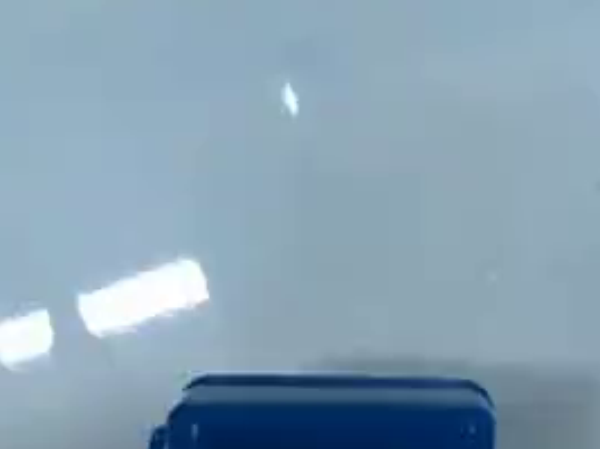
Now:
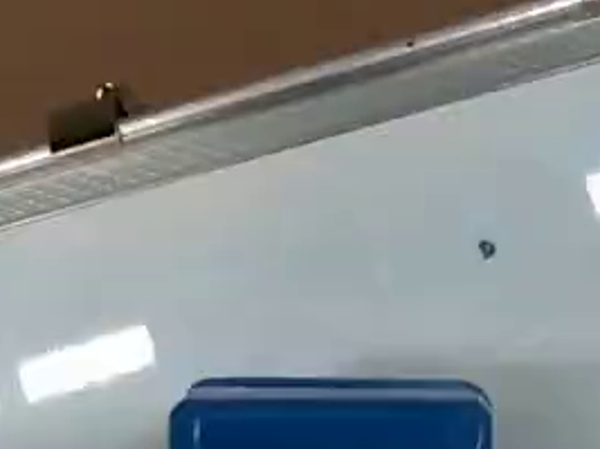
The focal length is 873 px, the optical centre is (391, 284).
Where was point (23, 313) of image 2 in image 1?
[58, 17]
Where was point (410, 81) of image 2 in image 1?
out of view
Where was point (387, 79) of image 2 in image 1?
out of view
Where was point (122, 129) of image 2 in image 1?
out of view
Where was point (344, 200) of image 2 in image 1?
out of view
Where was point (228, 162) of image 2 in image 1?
out of view
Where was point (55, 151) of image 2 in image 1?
out of view
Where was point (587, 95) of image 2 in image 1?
out of view
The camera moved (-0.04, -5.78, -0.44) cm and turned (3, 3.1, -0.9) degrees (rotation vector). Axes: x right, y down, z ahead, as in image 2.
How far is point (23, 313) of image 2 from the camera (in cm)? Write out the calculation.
In image 1: (58, 17)
Lens distortion: small
Without the rotation = (58, 17) rotated by (-3, -3.1, 0.9) degrees = (12, 55)
Shift in y = 55 - 313 = -258 px
Pixels from centre = 55 - 284 = -229 px
Depth = (focal length * move down - pixels from centre * move ahead) / shift = (873 * (-5.78) - (-229) * (-0.44)) / (-258) = (-5045.94 - 100.76) / (-258) = -5146.7 / (-258) = 19.9 cm
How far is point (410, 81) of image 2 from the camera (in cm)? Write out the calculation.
In image 1: out of view, so can't triangulate
Depth by eye: about 18.7 cm
